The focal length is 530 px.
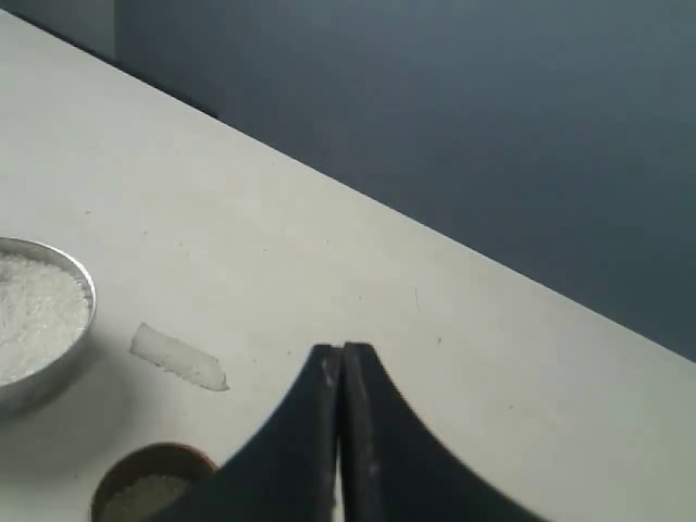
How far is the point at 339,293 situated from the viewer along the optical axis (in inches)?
21.38

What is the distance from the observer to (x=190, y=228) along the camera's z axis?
0.557 m

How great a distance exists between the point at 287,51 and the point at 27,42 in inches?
15.89

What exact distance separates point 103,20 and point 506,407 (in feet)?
3.606

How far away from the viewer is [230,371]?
0.436m

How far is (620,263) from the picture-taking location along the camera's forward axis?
2.864ft

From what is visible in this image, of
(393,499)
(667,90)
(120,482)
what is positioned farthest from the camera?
(667,90)

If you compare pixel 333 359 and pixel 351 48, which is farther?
pixel 351 48

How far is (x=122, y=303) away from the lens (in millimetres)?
459

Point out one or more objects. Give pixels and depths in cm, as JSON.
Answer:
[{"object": "cup", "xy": [153, 483], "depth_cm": 31.0}]

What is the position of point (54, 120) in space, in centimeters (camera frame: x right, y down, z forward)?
(-34.4, -14.0, 63.9)

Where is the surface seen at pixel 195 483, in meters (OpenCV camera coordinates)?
(-0.088, 0.142, 0.315)

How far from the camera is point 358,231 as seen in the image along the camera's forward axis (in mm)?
636

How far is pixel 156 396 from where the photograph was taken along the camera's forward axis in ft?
1.318

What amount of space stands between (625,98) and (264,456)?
0.821 metres

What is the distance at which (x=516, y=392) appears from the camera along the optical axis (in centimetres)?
50.6

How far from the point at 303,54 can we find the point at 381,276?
0.535 metres

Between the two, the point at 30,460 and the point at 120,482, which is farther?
the point at 30,460
